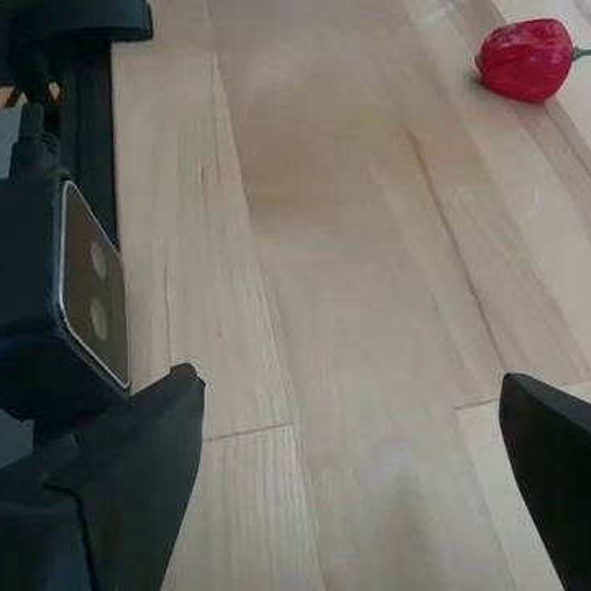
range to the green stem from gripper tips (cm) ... 22
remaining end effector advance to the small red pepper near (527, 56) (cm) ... 14
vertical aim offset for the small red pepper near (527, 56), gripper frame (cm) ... 7 up
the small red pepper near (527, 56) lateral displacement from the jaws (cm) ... 8 to the right
